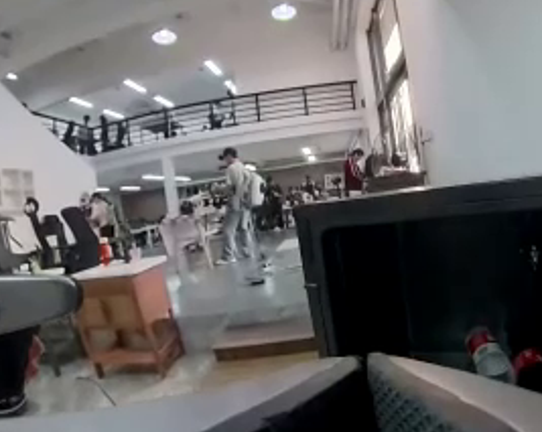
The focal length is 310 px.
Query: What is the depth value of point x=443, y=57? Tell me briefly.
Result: The depth is 7.1 feet.
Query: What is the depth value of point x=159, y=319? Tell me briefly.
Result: The depth is 7.8 feet.
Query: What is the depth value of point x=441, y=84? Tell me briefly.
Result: The depth is 7.6 feet.
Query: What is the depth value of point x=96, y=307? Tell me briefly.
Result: The depth is 7.3 feet.
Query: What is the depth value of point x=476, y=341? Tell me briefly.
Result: The depth is 1.7 feet.
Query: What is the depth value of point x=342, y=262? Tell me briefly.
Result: The depth is 1.4 feet.
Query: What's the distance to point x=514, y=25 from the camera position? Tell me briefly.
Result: Roughly 3.8 feet from the viewpoint.
